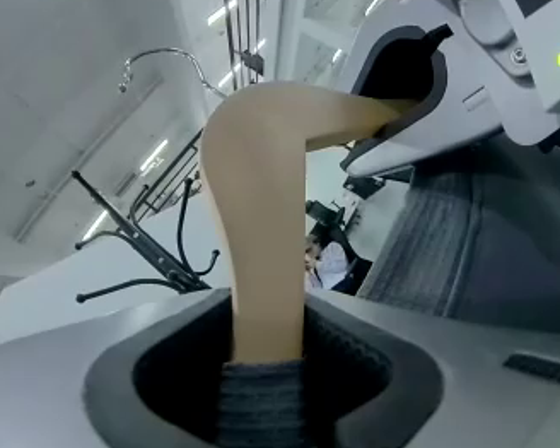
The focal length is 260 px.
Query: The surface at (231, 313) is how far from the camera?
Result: 0.100 metres.
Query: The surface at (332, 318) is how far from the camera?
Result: 0.087 metres.
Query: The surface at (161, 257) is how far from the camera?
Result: 0.605 metres.
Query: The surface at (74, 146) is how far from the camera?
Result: 4.331 metres.
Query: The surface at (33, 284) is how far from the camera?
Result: 2.466 metres.
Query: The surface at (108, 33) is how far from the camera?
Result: 3.205 metres.
